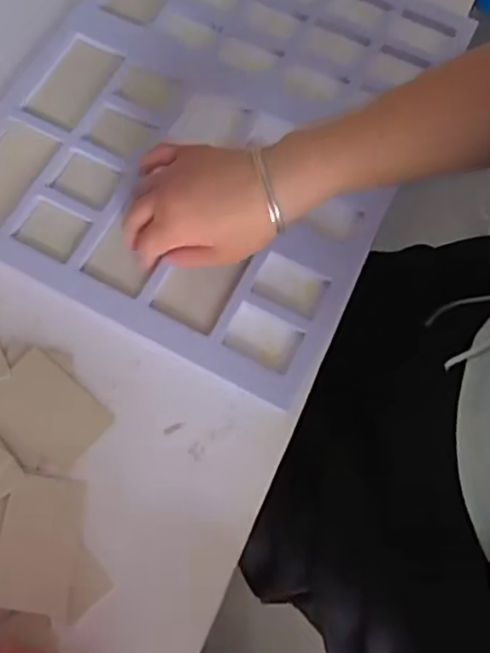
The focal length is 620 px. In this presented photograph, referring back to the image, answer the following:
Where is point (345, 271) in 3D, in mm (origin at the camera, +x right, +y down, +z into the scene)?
(78, -44, 512)

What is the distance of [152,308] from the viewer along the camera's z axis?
484 millimetres

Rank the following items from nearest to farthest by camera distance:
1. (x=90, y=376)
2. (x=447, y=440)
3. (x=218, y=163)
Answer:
(x=218, y=163) < (x=90, y=376) < (x=447, y=440)

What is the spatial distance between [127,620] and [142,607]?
0.013 meters

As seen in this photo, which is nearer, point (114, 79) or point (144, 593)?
point (144, 593)

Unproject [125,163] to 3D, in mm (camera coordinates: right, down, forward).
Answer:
(-105, -141, 524)

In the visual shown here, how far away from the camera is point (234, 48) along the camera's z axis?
1.907ft

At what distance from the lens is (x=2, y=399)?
0.446m

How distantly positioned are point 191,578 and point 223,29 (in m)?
0.492

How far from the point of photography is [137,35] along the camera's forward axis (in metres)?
0.569

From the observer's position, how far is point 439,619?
0.474m

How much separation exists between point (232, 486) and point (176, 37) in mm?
412

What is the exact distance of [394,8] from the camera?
2.052ft

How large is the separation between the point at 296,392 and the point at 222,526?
11.3 centimetres

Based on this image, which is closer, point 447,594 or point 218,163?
point 218,163

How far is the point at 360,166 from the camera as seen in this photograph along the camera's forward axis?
1.313 feet

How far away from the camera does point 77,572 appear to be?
421 mm

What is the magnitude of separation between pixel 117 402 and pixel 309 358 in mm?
152

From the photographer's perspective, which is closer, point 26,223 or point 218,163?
point 218,163

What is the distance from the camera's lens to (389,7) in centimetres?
62.7

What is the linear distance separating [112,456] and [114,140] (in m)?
0.274

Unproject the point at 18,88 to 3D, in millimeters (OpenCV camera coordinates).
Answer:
(-208, -218, 542)

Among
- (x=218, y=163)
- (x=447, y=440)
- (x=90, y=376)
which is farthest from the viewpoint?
(x=447, y=440)
